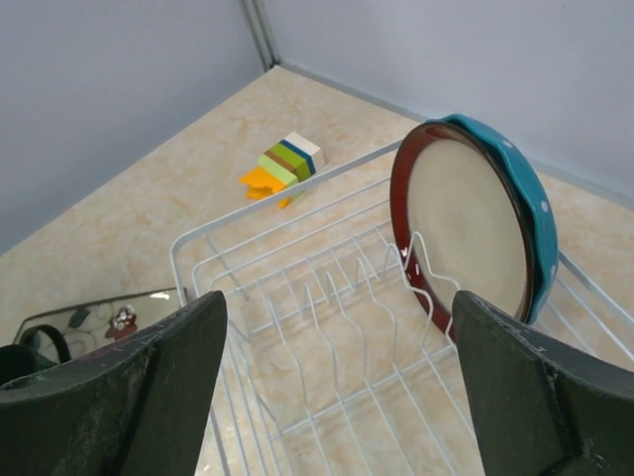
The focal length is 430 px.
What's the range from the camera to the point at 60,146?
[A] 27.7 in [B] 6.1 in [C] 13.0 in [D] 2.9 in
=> A
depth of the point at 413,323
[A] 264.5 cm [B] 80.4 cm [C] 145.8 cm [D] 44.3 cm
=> D
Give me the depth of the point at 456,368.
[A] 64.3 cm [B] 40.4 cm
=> B
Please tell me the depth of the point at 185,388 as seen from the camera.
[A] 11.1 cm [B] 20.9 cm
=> A
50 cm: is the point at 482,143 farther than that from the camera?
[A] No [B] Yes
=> A
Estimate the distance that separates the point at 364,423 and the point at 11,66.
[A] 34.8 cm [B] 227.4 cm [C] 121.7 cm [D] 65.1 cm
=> D
